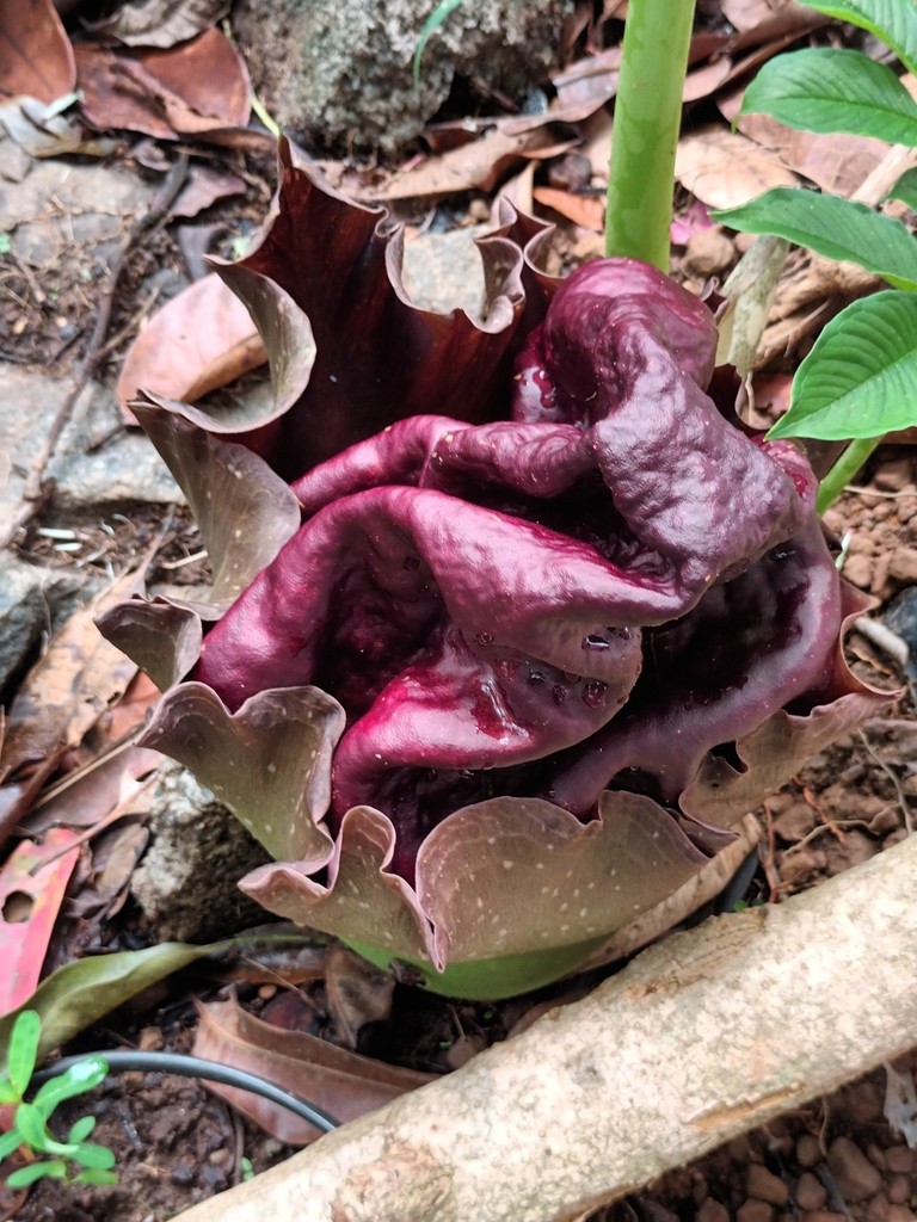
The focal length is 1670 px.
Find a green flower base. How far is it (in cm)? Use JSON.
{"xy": [485, 970], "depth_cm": 54.0}
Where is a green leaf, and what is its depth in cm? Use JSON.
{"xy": [71, 1082], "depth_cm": 55.2}
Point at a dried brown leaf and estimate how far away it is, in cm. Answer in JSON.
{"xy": [295, 1071], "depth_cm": 61.0}
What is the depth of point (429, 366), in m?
0.540
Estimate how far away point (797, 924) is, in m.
0.528
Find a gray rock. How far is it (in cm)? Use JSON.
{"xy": [195, 863], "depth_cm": 62.2}
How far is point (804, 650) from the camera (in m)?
0.486
